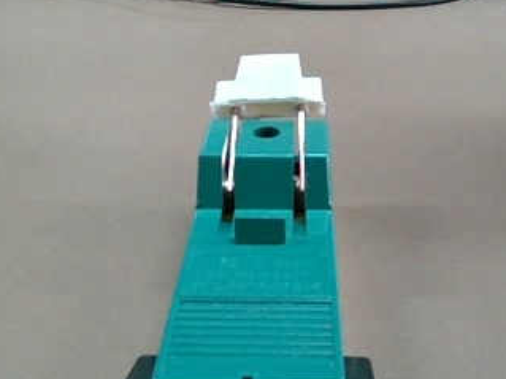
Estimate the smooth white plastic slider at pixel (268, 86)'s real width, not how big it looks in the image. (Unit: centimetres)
Approximately 3.7 cm.
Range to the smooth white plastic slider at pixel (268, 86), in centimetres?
Close to 21.4 cm.
